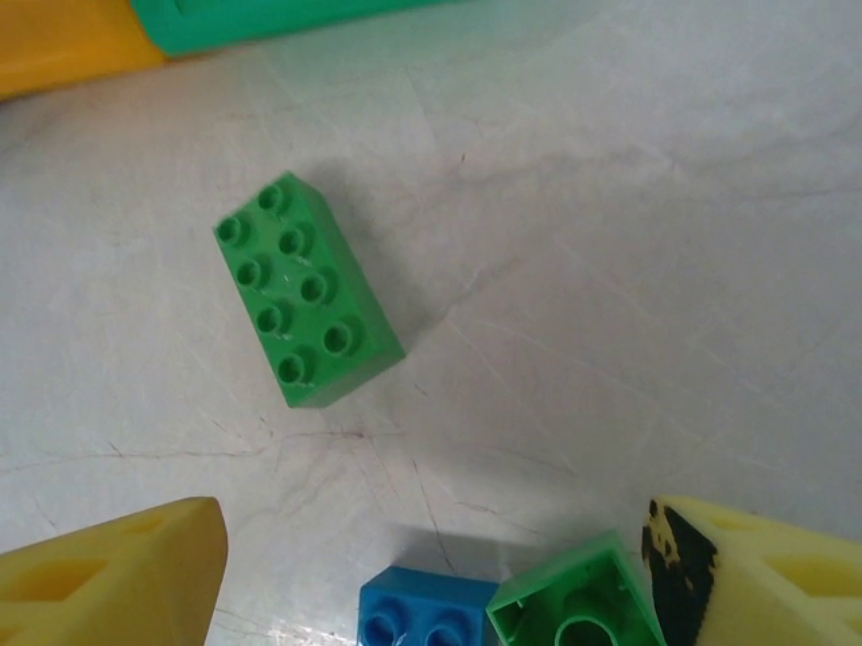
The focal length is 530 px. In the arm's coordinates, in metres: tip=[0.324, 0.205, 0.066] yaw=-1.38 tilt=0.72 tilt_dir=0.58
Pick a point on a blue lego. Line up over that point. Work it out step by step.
Blue lego: pixel (408, 606)
Spot straight below the gripper: (496, 491)
Offset right in the image ≈ -0.019 m
Offset up in the image ≈ -0.025 m
Image right, in the arm's axes = (cos(yaw), sin(yaw)) = (cos(-1.38), sin(-1.38)) = (0.190, -0.982)
Image up, in the arm's axes = (-sin(yaw), cos(yaw)) = (0.982, 0.190)
Move = offset right * image right + offset up * image up = -0.019 * (0.190, -0.982) + (-0.025) * (0.982, 0.190) = (-0.028, 0.014) m
New position = tip + move = (0.324, 0.205) + (-0.028, 0.014) = (0.296, 0.219) m
Length of the move = sqrt((-0.028)^2 + 0.014^2) = 0.031 m
Lined up before moving (within 0.02 m)? 0.031 >= 0.02, so no
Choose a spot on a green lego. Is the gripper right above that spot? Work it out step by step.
Green lego: pixel (325, 333)
Spot straight below the gripper: (496, 491)
Offset right in the image ≈ -0.040 m
Offset up in the image ≈ 0.042 m
Image right, in the arm's axes = (cos(yaw), sin(yaw)) = (cos(-1.38), sin(-1.38)) = (0.190, -0.982)
Image up, in the arm's axes = (-sin(yaw), cos(yaw)) = (0.982, 0.190)
Move = offset right * image right + offset up * image up = -0.040 * (0.190, -0.982) + 0.042 * (0.982, 0.190) = (0.034, 0.047) m
New position = tip + move = (0.324, 0.205) + (0.034, 0.047) = (0.358, 0.252) m
Length of the move = sqrt(0.034^2 + 0.047^2) = 0.058 m
Lined up (within 0.02 m)? 0.058 >= 0.02, so no
